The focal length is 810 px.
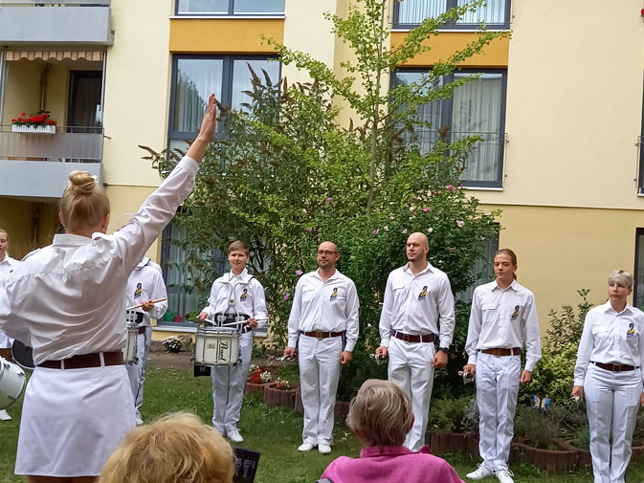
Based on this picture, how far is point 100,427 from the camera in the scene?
3839 millimetres

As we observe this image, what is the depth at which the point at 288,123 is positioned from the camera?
13.3 meters

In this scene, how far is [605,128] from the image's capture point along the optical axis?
1560 cm

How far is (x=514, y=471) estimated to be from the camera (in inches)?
315

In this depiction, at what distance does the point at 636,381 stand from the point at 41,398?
5388mm

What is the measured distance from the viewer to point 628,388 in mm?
7209

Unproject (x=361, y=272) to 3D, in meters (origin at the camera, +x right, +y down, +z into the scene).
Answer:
(0.48, 0.38, 9.95)

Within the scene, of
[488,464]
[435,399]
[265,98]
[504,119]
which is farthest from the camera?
[504,119]

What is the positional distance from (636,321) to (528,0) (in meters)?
10.4

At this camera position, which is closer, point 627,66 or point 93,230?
point 93,230

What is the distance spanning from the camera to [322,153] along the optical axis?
13386mm

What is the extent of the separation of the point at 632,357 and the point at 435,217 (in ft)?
10.8

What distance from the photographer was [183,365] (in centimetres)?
1469

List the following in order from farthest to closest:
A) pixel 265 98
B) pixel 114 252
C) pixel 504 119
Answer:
pixel 504 119 → pixel 265 98 → pixel 114 252

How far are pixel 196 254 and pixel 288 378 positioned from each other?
5.06 metres

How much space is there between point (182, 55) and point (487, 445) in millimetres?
12571

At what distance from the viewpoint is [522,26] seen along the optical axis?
16.0 m

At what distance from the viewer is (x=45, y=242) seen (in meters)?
19.9

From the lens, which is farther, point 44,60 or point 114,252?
point 44,60

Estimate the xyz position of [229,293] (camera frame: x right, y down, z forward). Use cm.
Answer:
(-106, 59, 930)

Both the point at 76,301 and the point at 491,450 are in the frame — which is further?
the point at 491,450

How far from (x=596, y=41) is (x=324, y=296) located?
9661 millimetres

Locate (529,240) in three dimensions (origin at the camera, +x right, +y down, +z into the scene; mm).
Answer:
(4104, -19, 15888)
